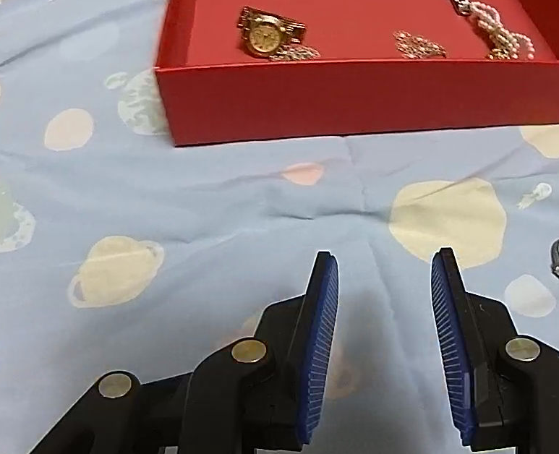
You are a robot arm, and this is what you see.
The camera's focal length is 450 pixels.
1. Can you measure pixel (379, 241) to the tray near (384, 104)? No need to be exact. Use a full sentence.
The segment joining pixel (379, 241) and the tray near (384, 104) has a length of 6 cm.
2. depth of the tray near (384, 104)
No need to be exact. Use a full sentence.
In camera coordinates, the tray near (384, 104) has a depth of 19 cm.
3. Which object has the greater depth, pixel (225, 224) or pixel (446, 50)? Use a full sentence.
Comparing how far pixel (225, 224) and pixel (446, 50) are from the camera, the farther is pixel (446, 50).
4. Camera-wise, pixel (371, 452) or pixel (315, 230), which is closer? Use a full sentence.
Comparing pixel (371, 452) with pixel (315, 230), the nearer to the camera is pixel (371, 452).
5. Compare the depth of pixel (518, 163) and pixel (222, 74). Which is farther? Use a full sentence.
In terms of distance to the camera, between pixel (518, 163) and pixel (222, 74) the larger belongs to pixel (518, 163).
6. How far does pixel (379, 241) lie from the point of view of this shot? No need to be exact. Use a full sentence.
The distance between the camera and pixel (379, 241) comes out to 18 cm.
